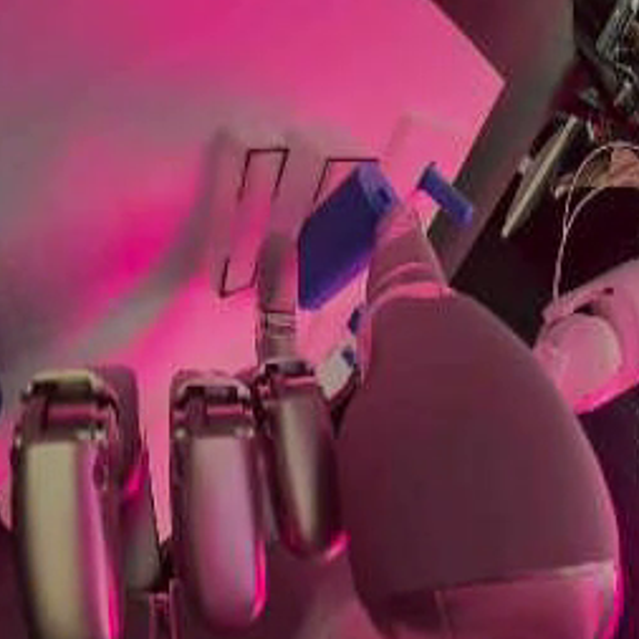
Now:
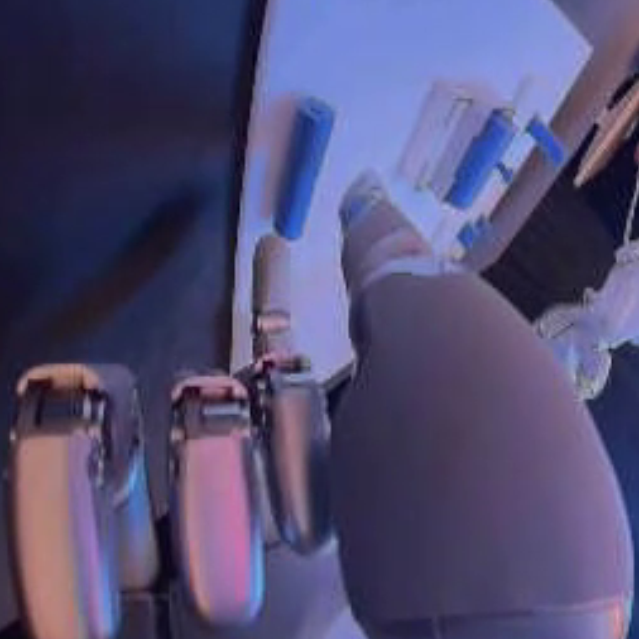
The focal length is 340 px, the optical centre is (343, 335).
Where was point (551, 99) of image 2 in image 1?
[454, 151]
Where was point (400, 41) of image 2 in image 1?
[102, 87]
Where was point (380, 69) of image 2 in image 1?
[74, 142]
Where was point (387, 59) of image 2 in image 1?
[85, 122]
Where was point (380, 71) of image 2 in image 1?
[76, 146]
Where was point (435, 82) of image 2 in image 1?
[216, 140]
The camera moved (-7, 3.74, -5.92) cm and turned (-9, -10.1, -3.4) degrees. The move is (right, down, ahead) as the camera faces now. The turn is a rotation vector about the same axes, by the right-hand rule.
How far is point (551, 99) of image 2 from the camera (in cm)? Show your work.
In image 1: (454, 151)
Lens distortion: too large to triangulate
Depth by eye: about 28.6 cm
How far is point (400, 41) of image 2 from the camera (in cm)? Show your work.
In image 1: (102, 87)
Lens distortion: too large to triangulate
Depth by eye: about 12.4 cm
